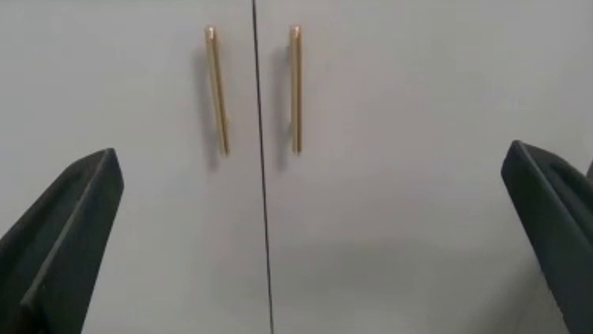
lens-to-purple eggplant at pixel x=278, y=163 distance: No purple eggplant in view.
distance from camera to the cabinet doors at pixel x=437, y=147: 601 millimeters.
